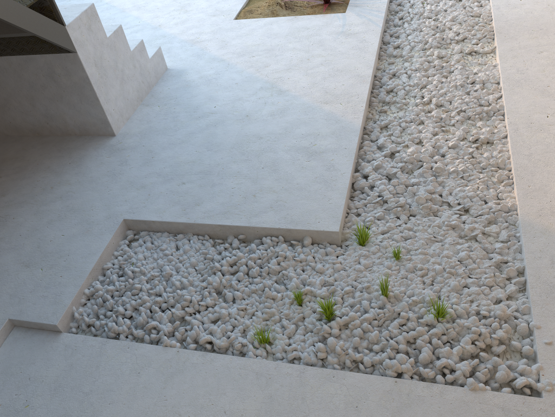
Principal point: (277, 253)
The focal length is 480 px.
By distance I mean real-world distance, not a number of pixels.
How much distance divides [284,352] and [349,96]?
1.88 metres

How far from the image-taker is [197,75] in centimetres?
368

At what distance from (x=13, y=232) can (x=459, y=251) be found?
7.85 feet

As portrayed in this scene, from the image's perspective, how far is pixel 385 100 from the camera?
3.21m

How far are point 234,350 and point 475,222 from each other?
133 centimetres

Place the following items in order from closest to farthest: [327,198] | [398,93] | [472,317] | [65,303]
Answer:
[472,317] → [65,303] → [327,198] → [398,93]

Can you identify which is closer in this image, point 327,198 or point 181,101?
point 327,198

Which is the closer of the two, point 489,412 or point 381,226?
point 489,412

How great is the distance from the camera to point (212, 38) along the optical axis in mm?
4117

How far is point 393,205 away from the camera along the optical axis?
8.08 ft

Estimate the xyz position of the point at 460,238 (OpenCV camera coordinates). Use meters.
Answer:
(0.89, -0.07, 2.32)

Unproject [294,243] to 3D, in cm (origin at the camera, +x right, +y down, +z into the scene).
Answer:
(9, -5, 238)

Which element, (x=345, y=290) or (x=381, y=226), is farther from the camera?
(x=381, y=226)

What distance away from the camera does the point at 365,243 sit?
235 centimetres

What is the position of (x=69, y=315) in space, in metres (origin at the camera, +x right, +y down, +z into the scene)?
(-0.99, 0.29, 2.27)

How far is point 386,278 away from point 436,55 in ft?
7.45

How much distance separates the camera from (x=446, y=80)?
10.6 ft

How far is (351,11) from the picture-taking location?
4.06m

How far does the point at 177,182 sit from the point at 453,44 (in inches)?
92.1

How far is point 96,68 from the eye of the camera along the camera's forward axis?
118 inches

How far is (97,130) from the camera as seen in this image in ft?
10.7

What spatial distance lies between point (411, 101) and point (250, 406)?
2.29m

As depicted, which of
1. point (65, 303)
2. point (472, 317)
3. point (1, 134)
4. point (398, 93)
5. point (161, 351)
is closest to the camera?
point (472, 317)
